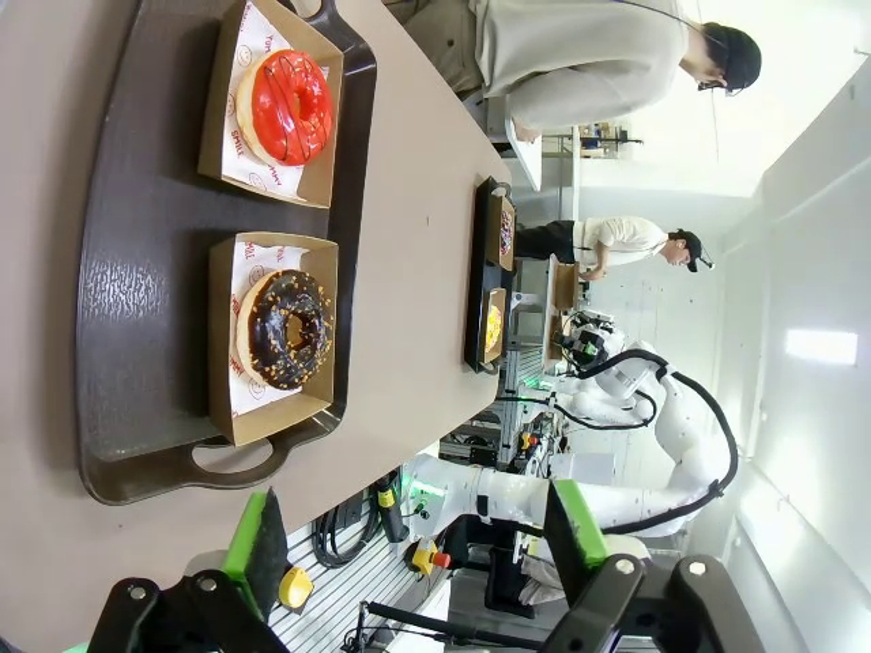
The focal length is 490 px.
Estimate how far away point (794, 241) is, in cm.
259.1
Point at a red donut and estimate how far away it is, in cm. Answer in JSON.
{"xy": [282, 95], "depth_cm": 31.4}
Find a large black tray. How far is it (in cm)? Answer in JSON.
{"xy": [155, 216], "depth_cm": 26.8}
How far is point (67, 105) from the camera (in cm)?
19.2
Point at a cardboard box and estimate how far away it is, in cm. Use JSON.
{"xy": [247, 427], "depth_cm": 33.4}
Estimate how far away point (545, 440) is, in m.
2.965
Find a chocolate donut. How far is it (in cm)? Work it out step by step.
Location: (282, 329)
Edges: (284, 271), (284, 389)
Span in pixels = 389 - 271 = 118 px
Physical span ≈ 8.8 cm
Depth = focal length × physical span / span in pixels = 490 × 8.8 / 118 = 36.5 cm
